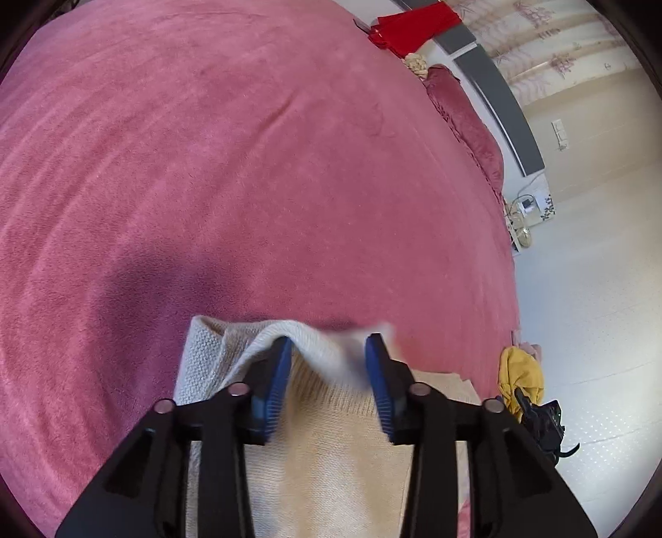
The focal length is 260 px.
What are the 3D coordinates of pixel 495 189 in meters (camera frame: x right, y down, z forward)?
(0.881, -0.440, 1.041)

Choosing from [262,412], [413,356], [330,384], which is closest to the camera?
[262,412]

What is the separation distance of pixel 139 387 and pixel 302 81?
1.230 feet

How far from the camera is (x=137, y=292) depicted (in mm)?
117

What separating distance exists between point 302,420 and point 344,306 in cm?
10.3

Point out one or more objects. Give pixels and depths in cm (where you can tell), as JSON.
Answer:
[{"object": "pink bed cover", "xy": [248, 165], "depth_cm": 18.7}, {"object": "red garment", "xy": [409, 25]}, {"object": "pink pillow", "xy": [463, 111], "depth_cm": 86.0}, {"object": "yellow cloth", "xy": [519, 377], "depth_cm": 47.1}, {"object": "cream knitted sweater", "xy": [331, 455], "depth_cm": 15.0}]

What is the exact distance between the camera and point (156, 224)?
132mm

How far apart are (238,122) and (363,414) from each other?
267 millimetres

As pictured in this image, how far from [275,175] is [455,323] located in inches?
13.04

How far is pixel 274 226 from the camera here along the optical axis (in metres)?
0.191

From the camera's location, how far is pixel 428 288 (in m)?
0.319

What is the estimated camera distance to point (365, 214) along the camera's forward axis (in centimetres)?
26.8

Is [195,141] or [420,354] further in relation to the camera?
[420,354]

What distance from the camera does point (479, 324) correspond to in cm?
43.3

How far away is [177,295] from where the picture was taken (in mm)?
133

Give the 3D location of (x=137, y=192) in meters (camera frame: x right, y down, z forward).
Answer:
(-0.125, -0.054, 0.126)

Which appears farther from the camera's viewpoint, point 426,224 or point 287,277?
point 426,224

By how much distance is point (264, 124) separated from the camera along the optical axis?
8.24 inches
